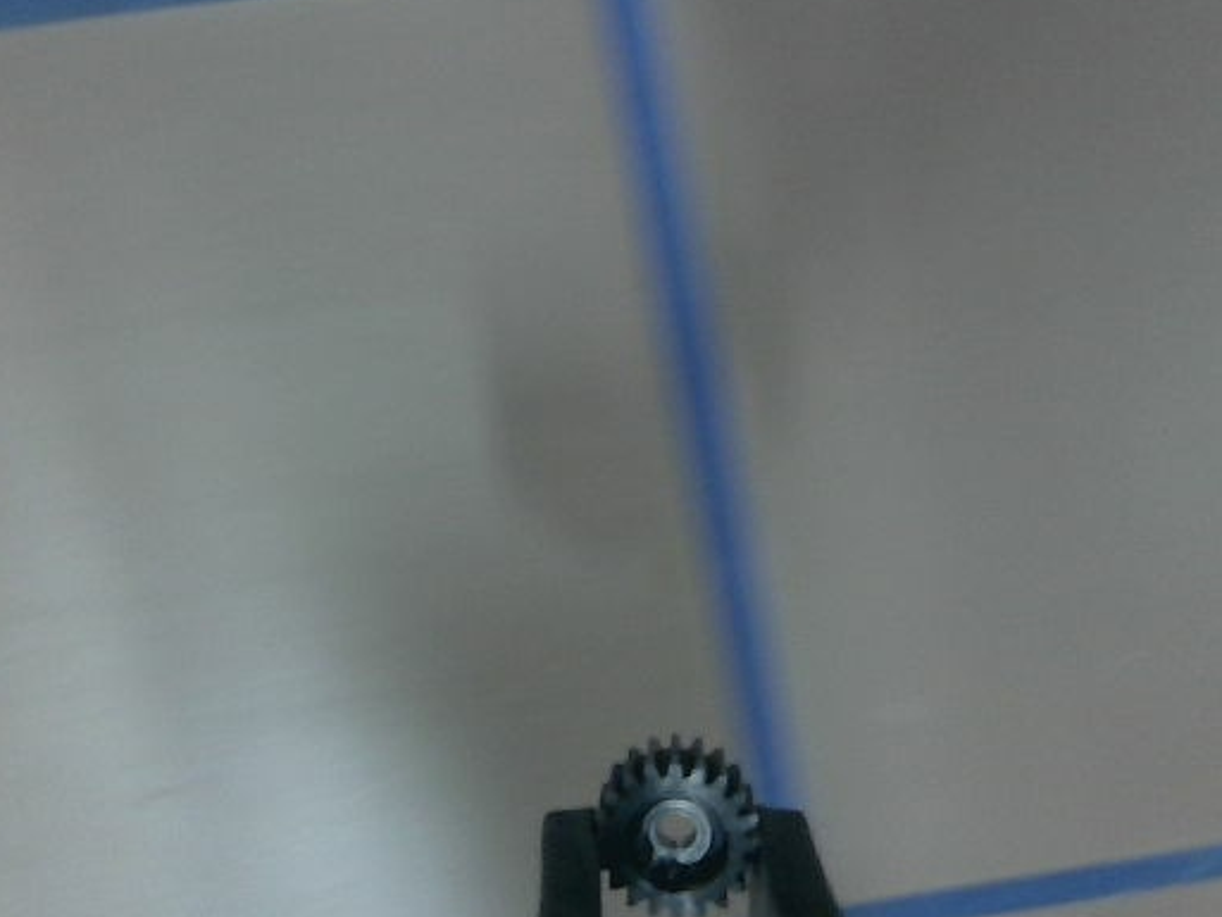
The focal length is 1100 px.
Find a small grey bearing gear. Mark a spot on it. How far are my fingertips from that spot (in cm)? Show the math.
Where the fingertips would meet: pixel (673, 879), depth ~ 16.0 cm
Small grey bearing gear: pixel (680, 811), depth ~ 14.9 cm
Forward = object depth - fingertip depth = 14.9 - 16.0 = -1.1 cm
Right of the fingertips ~ 0.0 cm
Down from the fingertips ~ -1.3 cm
Straight-line distance = sqrt(forward**2 + right**2 + down**2) = sqrt((-1.1)**2 + 0.0**2 + (-1.3)**2) = 1.7 cm
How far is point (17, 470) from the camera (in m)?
0.256
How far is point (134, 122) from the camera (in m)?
0.240
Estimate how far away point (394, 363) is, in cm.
25.4
